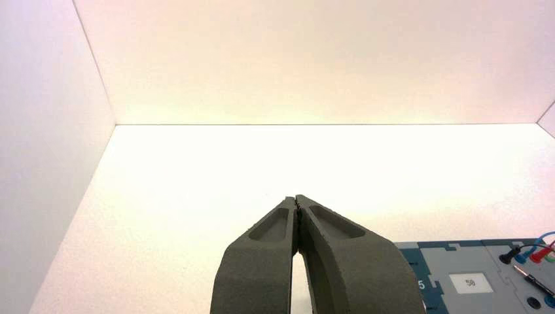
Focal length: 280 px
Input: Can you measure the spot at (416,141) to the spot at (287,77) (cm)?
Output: 35 cm.
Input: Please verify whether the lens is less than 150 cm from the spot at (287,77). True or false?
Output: True.
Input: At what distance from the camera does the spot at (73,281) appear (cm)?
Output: 42 cm.
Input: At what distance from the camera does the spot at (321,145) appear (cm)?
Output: 66 cm.
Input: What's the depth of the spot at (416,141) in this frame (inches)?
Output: 27 in.
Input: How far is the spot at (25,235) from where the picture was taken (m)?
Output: 0.38 m.
